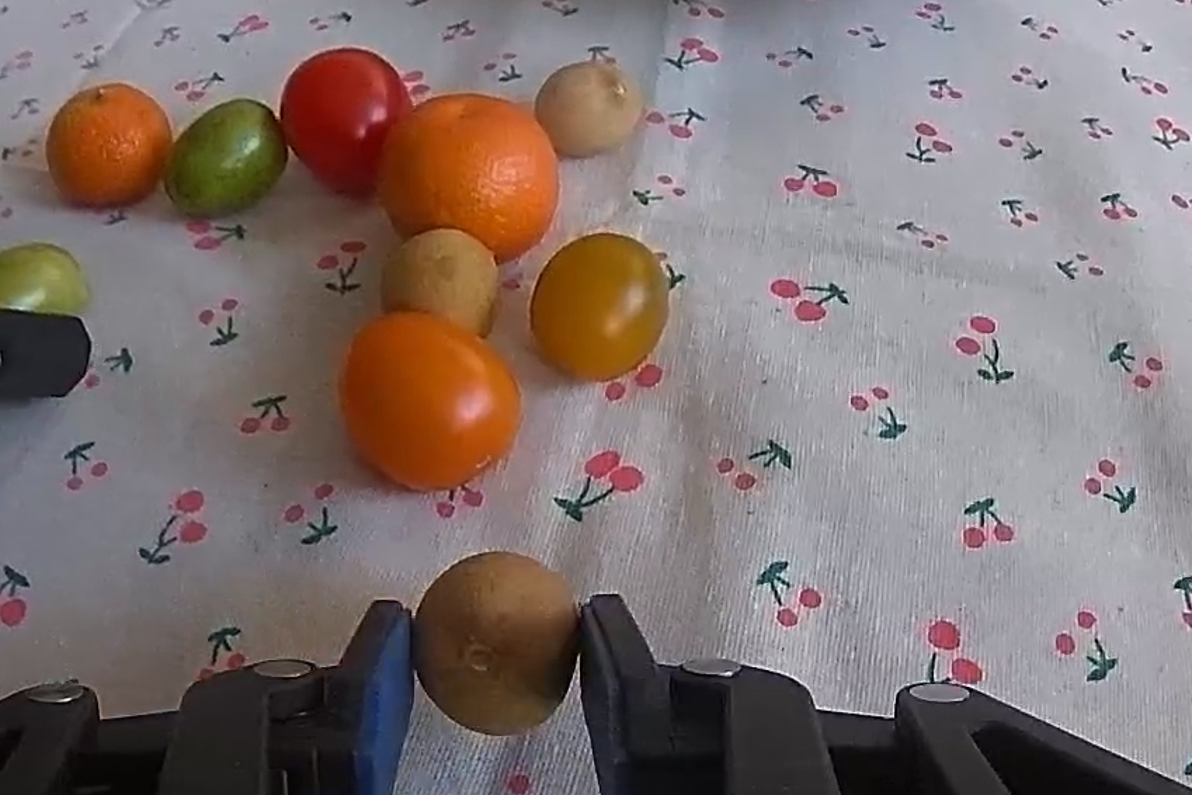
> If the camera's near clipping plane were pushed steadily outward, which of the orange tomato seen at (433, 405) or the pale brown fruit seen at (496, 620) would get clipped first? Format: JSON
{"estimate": "the pale brown fruit"}
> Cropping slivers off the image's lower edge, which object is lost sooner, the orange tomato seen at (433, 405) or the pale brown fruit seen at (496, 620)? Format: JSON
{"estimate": "the pale brown fruit"}
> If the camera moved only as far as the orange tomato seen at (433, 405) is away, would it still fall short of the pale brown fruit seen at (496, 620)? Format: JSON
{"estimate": "no"}
